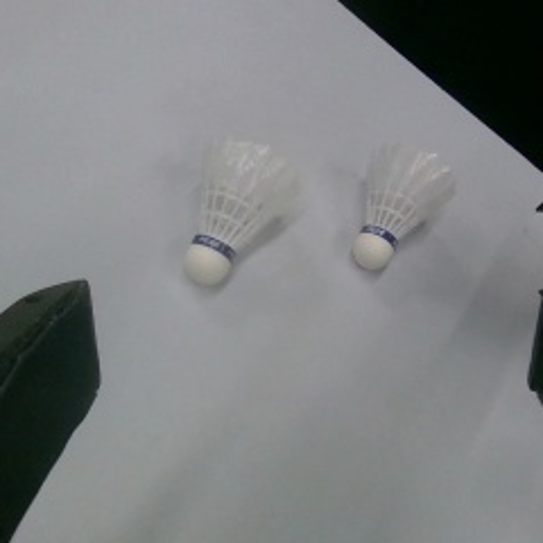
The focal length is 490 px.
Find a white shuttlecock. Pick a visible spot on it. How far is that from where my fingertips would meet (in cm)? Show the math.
Where the fingertips would meet: pixel (309, 299), depth ≈ 11.2 cm
White shuttlecock: pixel (410, 177), depth ≈ 31.8 cm
Ahead = object depth − fingertip depth = 31.8 − 11.2 = 20.6 cm
Right of the fingertips ≈ 8.5 cm
Down from the fingertips ≈ -6.7 cm
Distance = √(ahead² + right² + down²) = √(20.6² + 8.5² + (-6.7)²) = 23.3 cm
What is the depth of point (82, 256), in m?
0.267
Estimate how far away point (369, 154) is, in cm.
38.6
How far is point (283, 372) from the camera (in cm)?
27.4
